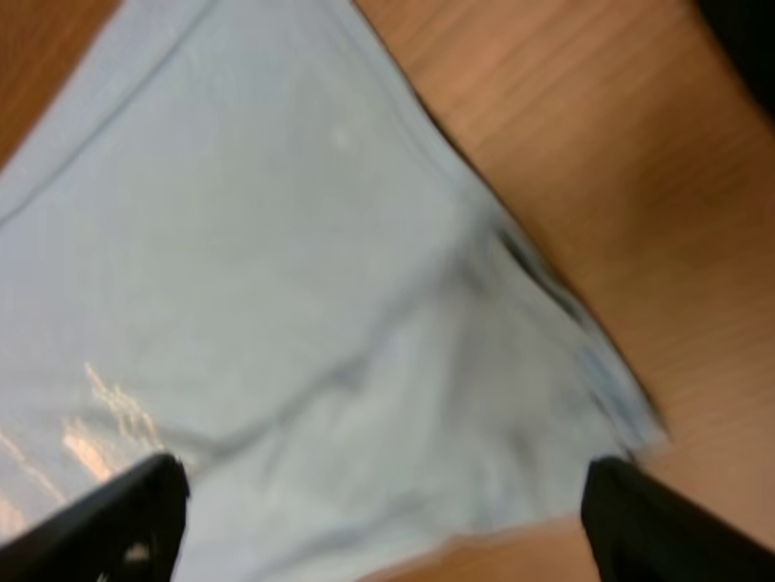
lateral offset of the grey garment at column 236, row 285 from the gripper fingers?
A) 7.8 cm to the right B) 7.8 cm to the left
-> B)
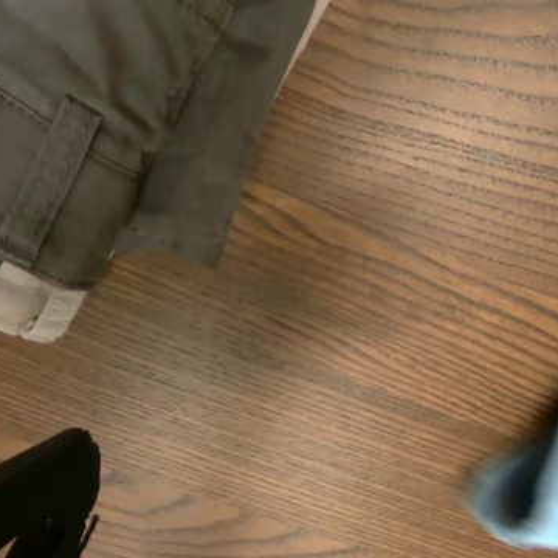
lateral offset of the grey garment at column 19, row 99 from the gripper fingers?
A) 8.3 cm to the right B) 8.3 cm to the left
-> B)
